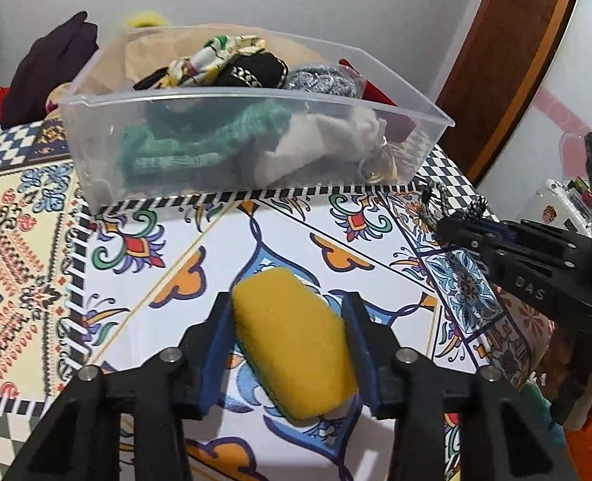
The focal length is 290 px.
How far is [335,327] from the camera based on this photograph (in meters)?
0.109

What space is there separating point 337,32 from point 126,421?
6.221 feet

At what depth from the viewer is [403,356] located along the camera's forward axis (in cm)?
7.5

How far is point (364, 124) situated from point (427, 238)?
0.103m

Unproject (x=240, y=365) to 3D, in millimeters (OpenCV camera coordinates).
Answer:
(-25, 57, 122)

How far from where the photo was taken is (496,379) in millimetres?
61

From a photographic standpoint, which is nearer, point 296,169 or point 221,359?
point 221,359

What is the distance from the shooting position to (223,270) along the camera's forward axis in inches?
5.93

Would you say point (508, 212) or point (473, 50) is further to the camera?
point (473, 50)

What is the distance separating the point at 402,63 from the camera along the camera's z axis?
67.99 inches

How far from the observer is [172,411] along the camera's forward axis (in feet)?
0.186

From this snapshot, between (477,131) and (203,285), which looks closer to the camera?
(203,285)

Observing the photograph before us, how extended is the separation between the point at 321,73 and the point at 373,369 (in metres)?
0.183

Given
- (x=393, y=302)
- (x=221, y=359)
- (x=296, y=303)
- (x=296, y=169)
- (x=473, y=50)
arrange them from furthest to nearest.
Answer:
(x=473, y=50), (x=296, y=169), (x=393, y=302), (x=296, y=303), (x=221, y=359)

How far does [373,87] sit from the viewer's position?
19.0cm

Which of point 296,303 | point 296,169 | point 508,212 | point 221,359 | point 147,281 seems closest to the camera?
point 221,359

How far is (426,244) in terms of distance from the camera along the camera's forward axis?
206 mm

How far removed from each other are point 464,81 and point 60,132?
2.410 m

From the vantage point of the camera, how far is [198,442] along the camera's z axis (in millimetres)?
95

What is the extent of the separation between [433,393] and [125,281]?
142 mm

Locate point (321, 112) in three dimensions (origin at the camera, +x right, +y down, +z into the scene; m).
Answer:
(0.015, -0.072, 0.152)

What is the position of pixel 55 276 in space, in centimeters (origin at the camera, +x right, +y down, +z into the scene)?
(-13.1, 2.2, 11.8)
